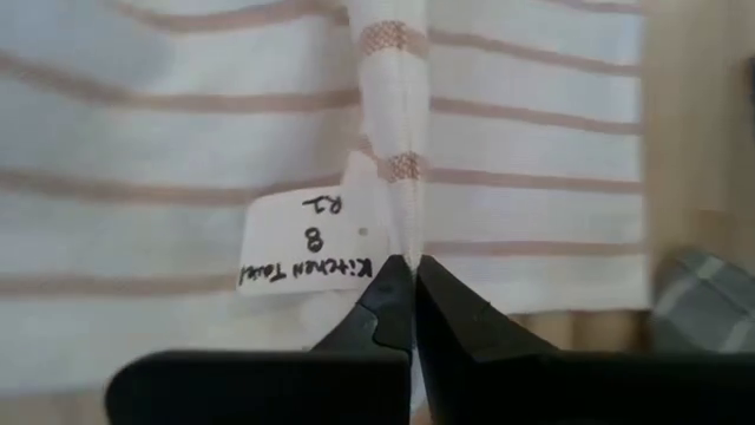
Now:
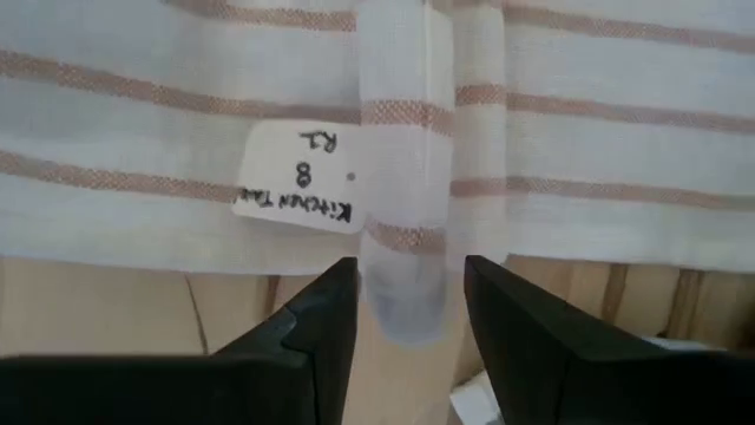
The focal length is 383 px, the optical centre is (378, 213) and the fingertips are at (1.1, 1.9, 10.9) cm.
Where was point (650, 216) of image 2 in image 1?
[544, 268]
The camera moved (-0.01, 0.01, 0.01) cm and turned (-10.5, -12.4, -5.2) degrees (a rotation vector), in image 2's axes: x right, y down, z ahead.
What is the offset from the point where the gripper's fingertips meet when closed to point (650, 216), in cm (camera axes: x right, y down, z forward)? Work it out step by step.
Match in image 1: (544, 268)
Lens distortion: small
Corrected for the turn = (544, 268) rotated by (10.5, 12.4, 5.2) degrees = (648, 220)
Shift in y = 220 - 216 = 4 px, too small to triangulate
Depth ≈ 16.0 cm
Right of the camera = (x - centre x) × depth / focal length = (650 - 378) × 16.0 / 383 = 11.4 cm
Down from the camera = (y - centre y) × depth / focal length = (216 - 213) × 16.0 / 383 = 0.1 cm
From the fingertips = (right, down, depth) - fingertips = (11.4, 0.1, 16.0) - (1.1, 1.9, 10.9) = (10.3, -1.8, 5.1) cm
Between the fingers? no
